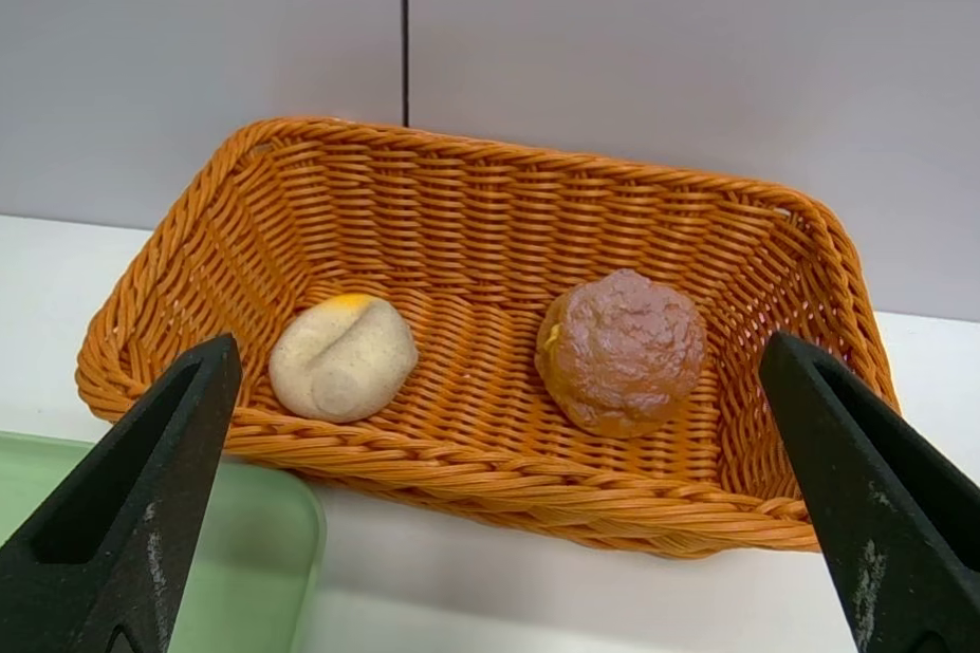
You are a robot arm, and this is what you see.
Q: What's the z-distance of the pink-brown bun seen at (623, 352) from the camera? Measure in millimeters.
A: The distance from the camera to the pink-brown bun seen at (623, 352) is 288 millimeters.
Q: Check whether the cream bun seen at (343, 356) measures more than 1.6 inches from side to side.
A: yes
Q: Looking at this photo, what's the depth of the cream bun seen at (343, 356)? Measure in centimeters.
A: From the viewpoint of this photo, the cream bun seen at (343, 356) is 30.0 centimeters away.
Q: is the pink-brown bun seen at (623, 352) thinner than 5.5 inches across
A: yes
